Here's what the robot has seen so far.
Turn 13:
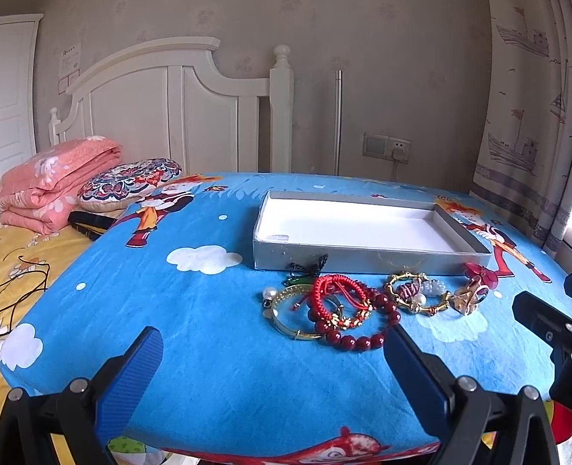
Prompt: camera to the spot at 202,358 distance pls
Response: approximately 17.3 cm

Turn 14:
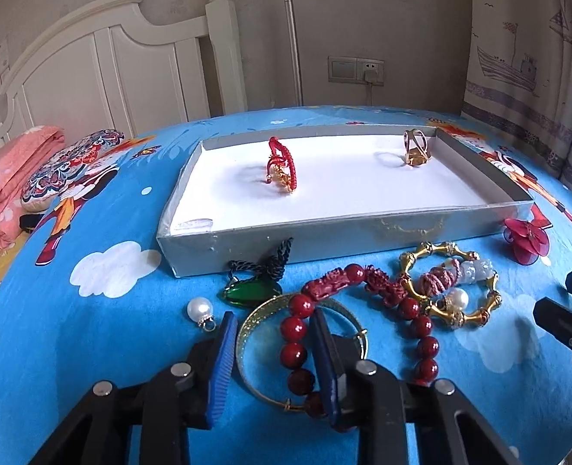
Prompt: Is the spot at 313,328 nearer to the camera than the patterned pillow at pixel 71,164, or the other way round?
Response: the spot at 313,328

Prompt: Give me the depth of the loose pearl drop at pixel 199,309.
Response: approximately 12.9 cm

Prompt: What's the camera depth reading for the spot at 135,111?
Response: approximately 78.1 cm

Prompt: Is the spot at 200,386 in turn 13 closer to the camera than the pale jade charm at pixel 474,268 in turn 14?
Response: nope

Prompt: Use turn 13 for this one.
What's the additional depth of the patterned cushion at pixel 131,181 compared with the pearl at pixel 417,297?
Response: approximately 45.2 cm

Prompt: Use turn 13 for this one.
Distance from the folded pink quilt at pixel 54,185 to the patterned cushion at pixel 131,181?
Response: approximately 42.6 cm

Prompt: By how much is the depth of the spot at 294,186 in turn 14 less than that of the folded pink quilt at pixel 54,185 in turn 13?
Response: 49.9 cm

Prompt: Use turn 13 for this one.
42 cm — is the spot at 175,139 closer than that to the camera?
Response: nope

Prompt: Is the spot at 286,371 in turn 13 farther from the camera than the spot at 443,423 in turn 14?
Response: yep

